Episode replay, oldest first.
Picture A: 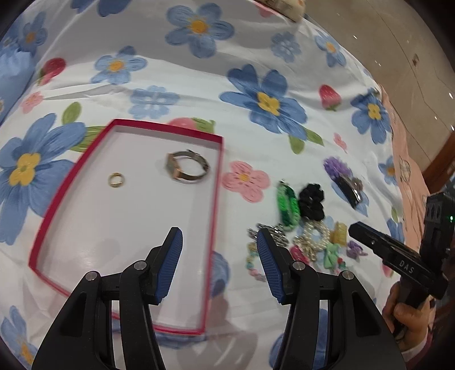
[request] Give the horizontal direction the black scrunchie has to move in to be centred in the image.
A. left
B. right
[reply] A.
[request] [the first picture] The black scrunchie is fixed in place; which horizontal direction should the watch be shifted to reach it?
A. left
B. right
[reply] B.
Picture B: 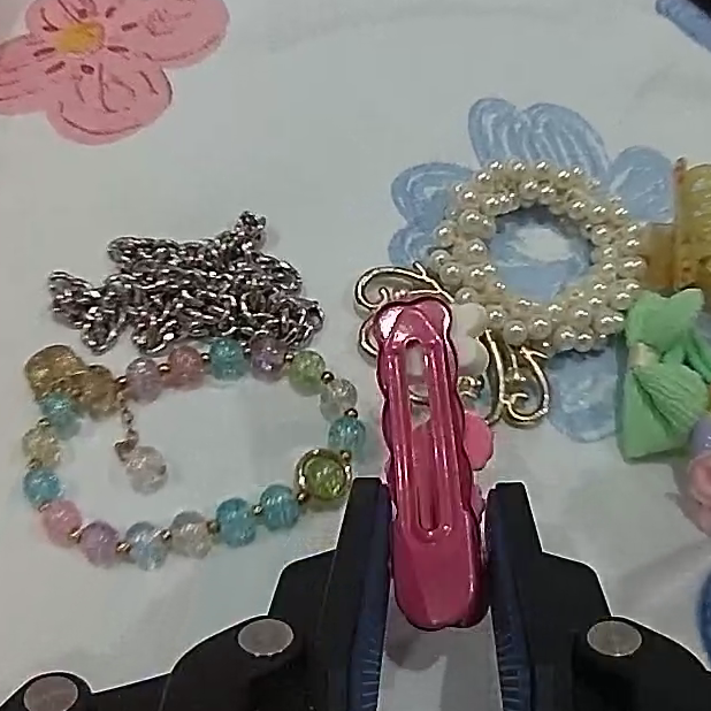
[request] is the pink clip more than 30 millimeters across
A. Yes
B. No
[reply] B.
